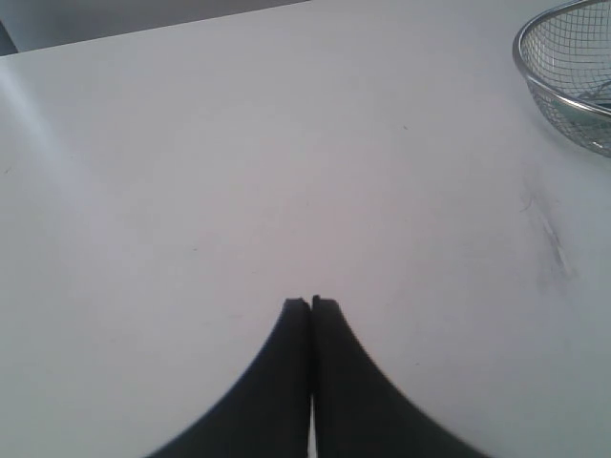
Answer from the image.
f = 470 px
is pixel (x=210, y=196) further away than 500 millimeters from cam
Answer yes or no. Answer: No
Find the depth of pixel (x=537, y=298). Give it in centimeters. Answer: 26.2
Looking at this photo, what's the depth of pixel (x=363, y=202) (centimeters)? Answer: 33.7
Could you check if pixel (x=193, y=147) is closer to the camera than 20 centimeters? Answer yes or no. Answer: No
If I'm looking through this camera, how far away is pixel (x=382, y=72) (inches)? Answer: 19.0
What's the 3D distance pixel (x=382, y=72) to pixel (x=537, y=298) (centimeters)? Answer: 29.3
